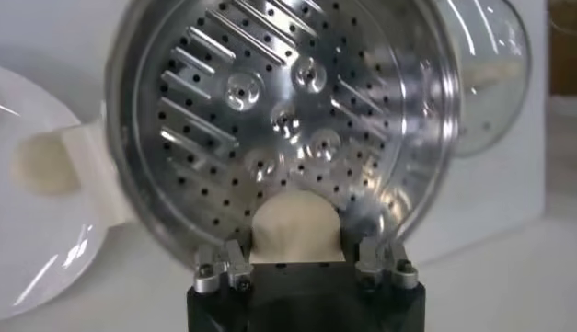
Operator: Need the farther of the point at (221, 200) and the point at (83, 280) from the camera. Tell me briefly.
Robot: The point at (83, 280), I'd say.
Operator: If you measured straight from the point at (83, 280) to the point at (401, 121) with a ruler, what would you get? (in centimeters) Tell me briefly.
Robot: Approximately 47.6 cm.
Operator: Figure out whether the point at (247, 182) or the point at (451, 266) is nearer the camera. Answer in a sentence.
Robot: The point at (247, 182) is closest.
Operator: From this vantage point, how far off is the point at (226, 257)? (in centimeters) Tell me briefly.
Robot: 16.8 cm from the camera.
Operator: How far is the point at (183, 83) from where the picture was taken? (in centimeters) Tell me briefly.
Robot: Estimated at 28.3 cm.
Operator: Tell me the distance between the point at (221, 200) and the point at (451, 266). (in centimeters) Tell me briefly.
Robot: About 52.6 cm apart.
